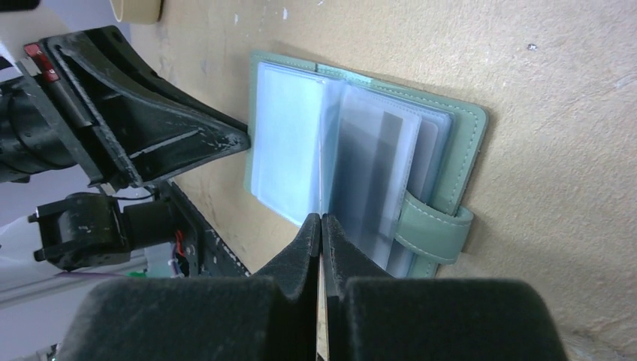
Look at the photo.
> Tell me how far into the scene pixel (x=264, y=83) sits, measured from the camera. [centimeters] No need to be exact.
21 cm.
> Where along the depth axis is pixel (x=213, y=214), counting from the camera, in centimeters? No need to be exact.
38 cm.
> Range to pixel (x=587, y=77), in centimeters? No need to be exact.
10 cm.
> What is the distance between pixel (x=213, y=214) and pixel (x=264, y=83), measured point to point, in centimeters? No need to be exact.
22 cm.
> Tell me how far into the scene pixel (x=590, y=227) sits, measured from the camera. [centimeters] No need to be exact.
10 cm.
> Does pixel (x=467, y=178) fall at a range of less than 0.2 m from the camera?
Yes.
